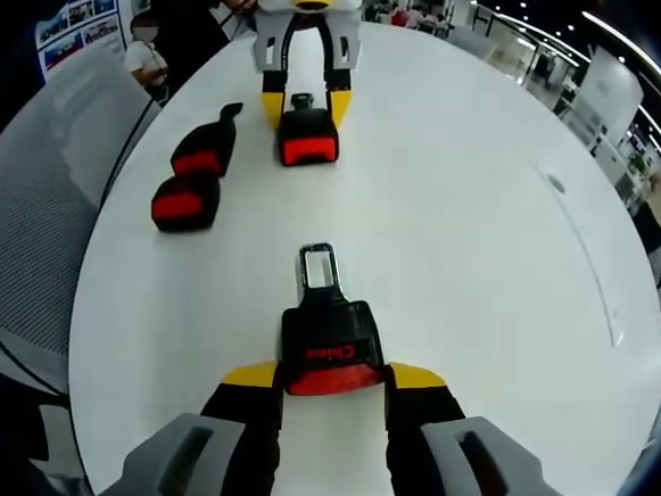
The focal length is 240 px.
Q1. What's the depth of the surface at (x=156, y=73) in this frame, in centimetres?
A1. ~105.2cm

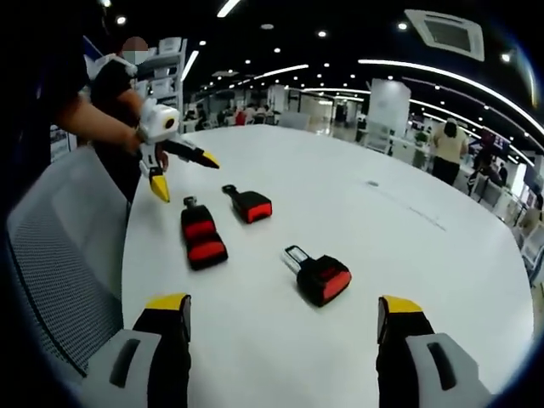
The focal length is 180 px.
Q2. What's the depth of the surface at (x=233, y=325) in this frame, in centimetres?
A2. ~15.1cm

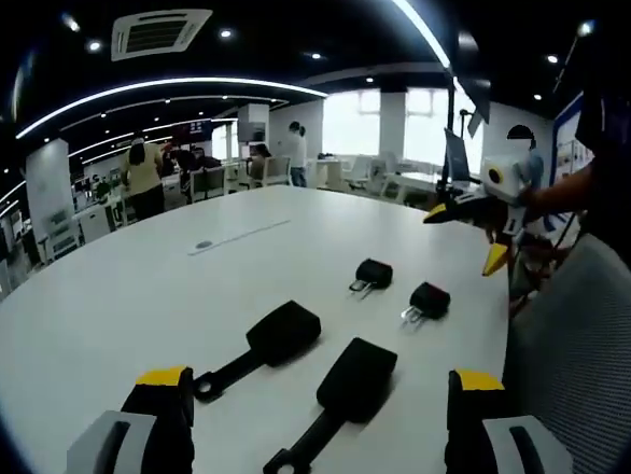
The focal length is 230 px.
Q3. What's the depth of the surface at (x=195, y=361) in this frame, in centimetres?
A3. ~20.6cm

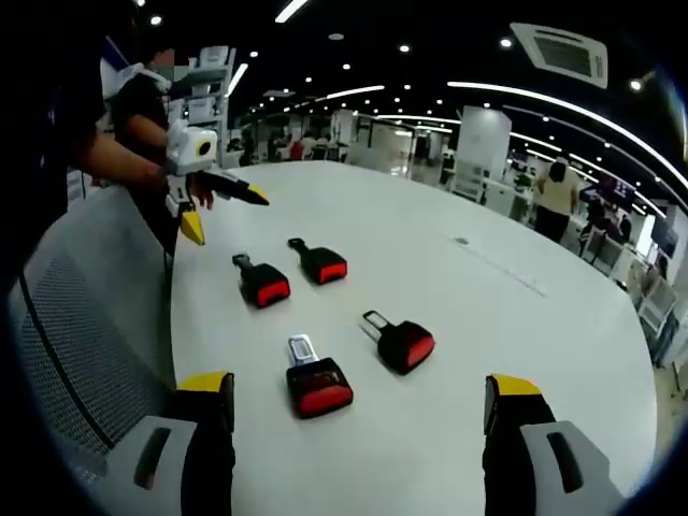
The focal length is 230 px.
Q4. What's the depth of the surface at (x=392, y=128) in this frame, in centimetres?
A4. ~463.1cm

